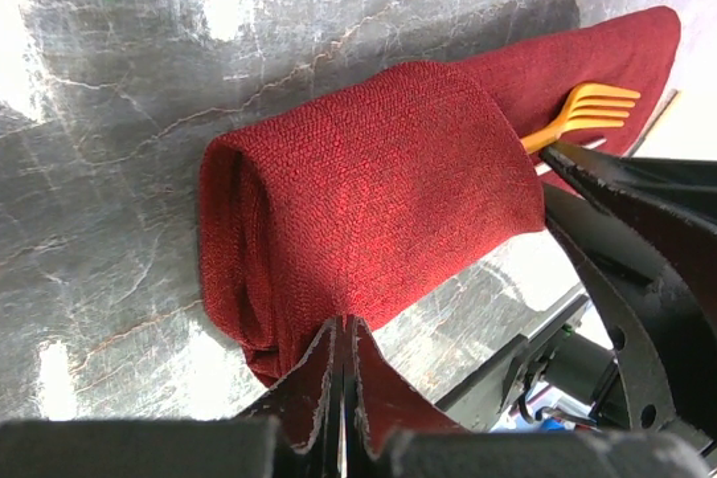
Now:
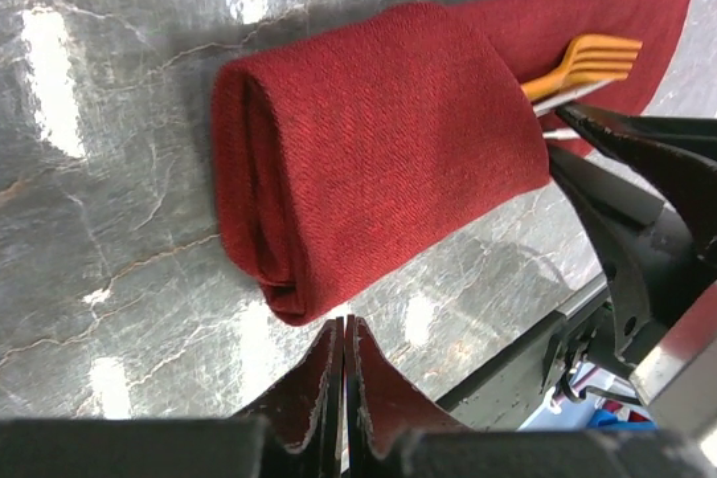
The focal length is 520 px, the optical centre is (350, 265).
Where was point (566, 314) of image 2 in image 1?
[528, 337]
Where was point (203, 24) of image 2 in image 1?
[204, 89]
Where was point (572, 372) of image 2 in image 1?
[529, 393]
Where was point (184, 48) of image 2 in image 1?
[182, 115]
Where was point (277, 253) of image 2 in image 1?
[266, 322]
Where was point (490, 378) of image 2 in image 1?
[454, 403]
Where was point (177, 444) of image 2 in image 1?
on the gripper
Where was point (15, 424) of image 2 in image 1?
on the gripper
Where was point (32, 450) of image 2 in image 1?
on the gripper
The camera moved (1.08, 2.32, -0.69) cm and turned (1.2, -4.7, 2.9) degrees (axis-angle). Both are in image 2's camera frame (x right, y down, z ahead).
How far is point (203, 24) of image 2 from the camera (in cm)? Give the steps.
In image 1: (204, 89)
Lens distortion: small
Without the rotation = (204, 89) rotated by (-1.2, 4.7, -2.9) degrees = (242, 111)
Shift in y = 111 - 24 = 87 px
Pixels from centre = 111 - 265 = -154 px
Depth = (focal length · move down - pixels from centre · move ahead) / shift = (520 · 2.32 - (-154) · (-0.69)) / 87 = (1206.4 - 106.26) / 87 = 1100.14 / 87 = 12.6 cm
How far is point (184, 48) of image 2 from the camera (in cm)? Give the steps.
In image 1: (182, 115)
Lens distortion: small
Without the rotation = (182, 115) rotated by (-1.2, 4.7, -2.9) degrees = (222, 137)
Shift in y = 137 - 48 = 89 px
Pixels from centre = 137 - 265 = -128 px
Depth = (focal length · move down - pixels from centre · move ahead) / shift = (520 · 2.32 - (-128) · (-0.69)) / 89 = (1206.4 - 88.32) / 89 = 1118.08 / 89 = 12.6 cm
